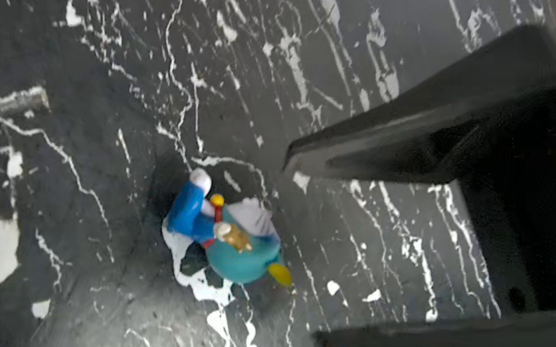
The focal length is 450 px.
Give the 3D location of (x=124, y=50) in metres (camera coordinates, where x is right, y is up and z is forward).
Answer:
(-0.060, 0.045, 0.164)

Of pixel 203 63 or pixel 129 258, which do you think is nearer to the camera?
pixel 129 258

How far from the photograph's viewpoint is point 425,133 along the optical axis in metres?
0.139

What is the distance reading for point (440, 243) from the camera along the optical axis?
11.87 inches

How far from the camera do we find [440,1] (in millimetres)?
353

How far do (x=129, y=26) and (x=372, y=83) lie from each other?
0.157m

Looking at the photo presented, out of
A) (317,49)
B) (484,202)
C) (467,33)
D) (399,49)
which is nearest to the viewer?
(484,202)

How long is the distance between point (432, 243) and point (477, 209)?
127 mm

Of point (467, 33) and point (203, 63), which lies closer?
point (203, 63)

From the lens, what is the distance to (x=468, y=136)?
0.485 feet

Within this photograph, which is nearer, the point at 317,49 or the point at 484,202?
the point at 484,202

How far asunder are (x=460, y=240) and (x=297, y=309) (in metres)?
0.151

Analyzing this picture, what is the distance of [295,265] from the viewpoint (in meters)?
0.213

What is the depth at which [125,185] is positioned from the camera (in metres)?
0.157

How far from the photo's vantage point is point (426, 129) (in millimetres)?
136

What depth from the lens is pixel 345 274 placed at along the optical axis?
9.30 inches

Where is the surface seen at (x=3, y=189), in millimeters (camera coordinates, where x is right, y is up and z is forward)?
(-87, -5, 127)

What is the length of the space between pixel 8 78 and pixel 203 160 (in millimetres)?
81

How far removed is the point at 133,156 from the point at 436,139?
0.337ft

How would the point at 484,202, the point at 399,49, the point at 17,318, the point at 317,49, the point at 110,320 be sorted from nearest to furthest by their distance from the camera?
the point at 17,318 → the point at 110,320 → the point at 484,202 → the point at 317,49 → the point at 399,49

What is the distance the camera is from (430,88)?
13.6cm

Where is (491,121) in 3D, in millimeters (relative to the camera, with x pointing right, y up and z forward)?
(59, 14, 143)

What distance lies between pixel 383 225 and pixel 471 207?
3.55 inches
